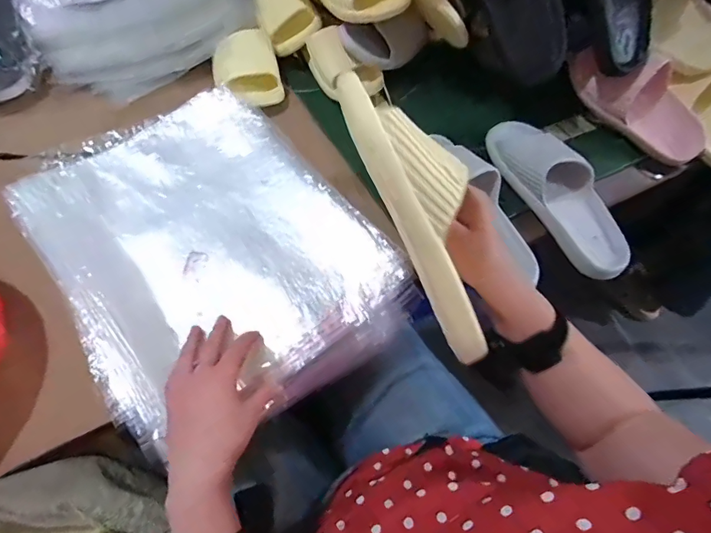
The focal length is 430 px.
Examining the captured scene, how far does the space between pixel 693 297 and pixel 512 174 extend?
1.12 metres

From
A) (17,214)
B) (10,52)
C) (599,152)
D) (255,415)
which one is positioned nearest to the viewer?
(255,415)

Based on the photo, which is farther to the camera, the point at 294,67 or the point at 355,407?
the point at 294,67

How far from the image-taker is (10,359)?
1.559ft

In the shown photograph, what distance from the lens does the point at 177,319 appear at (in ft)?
1.53

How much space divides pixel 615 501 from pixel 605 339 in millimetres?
1454

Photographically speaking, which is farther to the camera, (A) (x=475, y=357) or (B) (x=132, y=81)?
(B) (x=132, y=81)

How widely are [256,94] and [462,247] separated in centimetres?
48.3

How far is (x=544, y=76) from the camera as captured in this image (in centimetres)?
68.7

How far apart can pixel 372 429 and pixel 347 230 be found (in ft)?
0.87

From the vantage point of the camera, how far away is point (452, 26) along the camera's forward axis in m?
0.64

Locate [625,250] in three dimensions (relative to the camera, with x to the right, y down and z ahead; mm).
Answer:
(360, -21, 594)

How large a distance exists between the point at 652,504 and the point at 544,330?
158 millimetres

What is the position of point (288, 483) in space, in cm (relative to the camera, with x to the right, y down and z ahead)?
(-8.3, 26.7, 52.4)

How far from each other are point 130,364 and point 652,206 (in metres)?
1.38

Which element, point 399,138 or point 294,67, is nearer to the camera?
point 399,138

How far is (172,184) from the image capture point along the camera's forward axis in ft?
1.83

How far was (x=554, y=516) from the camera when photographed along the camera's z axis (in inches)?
11.15

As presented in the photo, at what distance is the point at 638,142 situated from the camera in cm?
73.5

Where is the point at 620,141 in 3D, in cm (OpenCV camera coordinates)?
(44.8, -21.2, 75.2)

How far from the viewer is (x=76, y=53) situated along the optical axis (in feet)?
2.24

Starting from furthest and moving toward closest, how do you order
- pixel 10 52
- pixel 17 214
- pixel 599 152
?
pixel 599 152
pixel 10 52
pixel 17 214

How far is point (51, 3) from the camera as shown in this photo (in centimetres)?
66.5
